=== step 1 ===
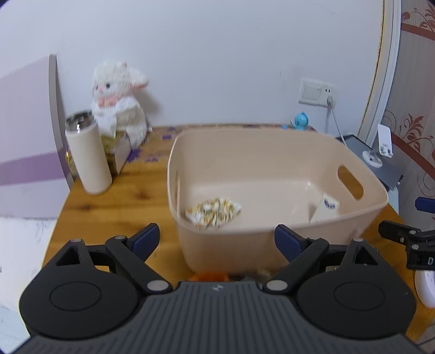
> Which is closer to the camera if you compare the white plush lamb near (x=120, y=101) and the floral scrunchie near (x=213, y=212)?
the floral scrunchie
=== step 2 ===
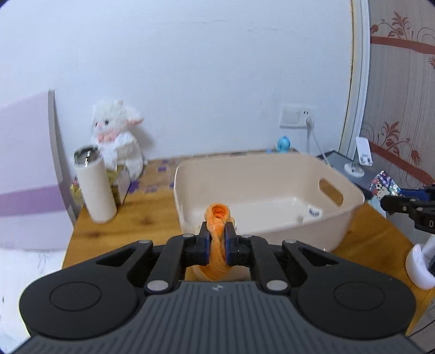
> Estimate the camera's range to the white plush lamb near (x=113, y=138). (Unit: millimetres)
480 mm
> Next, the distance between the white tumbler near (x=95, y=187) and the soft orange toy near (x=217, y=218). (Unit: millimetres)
312 mm
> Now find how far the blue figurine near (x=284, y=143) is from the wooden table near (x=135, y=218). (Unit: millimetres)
543 mm
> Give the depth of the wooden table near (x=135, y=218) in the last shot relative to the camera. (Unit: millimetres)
408 mm
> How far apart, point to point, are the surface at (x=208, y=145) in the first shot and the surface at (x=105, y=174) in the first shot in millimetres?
213 mm
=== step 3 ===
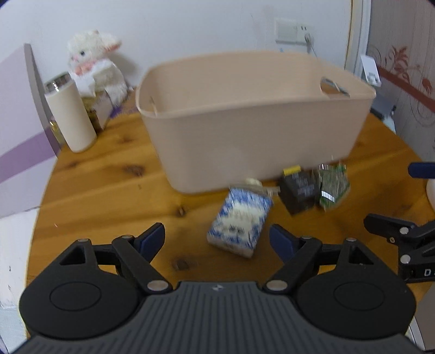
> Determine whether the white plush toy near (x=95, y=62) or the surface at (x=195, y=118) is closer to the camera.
the surface at (x=195, y=118)
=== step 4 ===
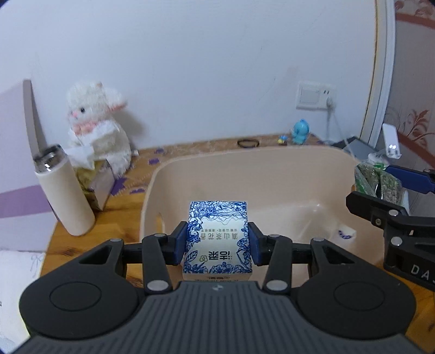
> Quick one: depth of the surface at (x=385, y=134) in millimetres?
493 mm
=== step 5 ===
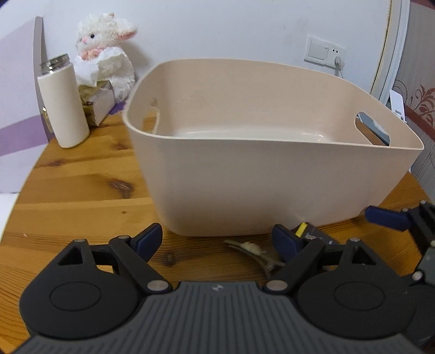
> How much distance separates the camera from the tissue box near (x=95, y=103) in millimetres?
309 mm
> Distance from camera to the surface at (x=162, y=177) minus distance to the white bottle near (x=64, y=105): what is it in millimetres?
-114 mm
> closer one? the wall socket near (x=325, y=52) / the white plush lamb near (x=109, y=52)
the white plush lamb
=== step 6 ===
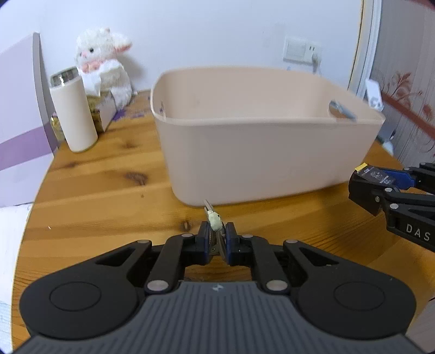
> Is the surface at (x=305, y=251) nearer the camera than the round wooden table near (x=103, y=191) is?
yep
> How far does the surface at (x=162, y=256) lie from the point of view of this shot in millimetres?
79 mm
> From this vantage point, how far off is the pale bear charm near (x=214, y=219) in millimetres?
143 mm
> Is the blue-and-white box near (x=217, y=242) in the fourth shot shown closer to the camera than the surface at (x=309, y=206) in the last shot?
yep
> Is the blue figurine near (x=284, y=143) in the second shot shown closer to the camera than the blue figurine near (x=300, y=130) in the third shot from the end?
nope
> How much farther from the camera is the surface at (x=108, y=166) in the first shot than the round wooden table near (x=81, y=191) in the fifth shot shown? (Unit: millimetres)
152 mm
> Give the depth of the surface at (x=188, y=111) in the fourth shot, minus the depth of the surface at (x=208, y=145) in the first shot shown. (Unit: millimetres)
191 mm
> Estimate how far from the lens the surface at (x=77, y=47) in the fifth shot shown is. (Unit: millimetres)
306 mm
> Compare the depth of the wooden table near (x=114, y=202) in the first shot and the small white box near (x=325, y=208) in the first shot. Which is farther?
the wooden table
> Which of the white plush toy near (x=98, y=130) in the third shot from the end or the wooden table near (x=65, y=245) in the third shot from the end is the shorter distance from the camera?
the wooden table
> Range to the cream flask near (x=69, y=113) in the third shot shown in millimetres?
281 mm
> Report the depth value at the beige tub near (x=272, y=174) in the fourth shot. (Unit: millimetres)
307 mm
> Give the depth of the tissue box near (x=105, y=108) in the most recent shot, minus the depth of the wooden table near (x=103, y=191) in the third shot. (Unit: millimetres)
106 mm
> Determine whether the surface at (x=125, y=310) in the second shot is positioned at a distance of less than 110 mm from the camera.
yep
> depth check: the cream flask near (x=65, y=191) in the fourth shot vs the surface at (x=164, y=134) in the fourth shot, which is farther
the surface at (x=164, y=134) in the fourth shot
